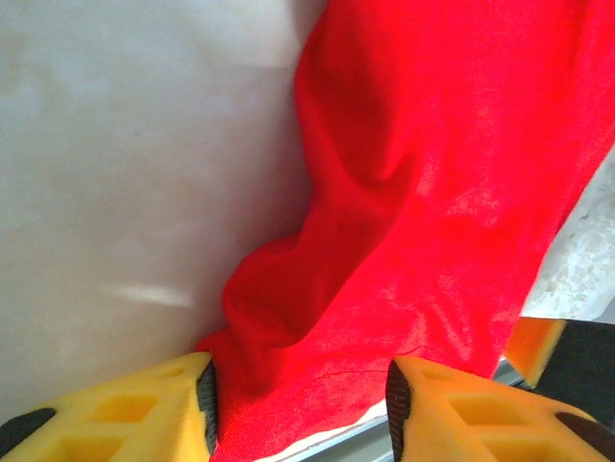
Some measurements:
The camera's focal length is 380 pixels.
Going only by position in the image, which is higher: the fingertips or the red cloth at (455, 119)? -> the red cloth at (455, 119)
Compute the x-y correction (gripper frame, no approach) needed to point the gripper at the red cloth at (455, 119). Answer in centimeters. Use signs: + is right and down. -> [+4.0, -5.5]
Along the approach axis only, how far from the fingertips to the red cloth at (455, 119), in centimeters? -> 3.5
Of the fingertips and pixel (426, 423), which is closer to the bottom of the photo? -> pixel (426, 423)
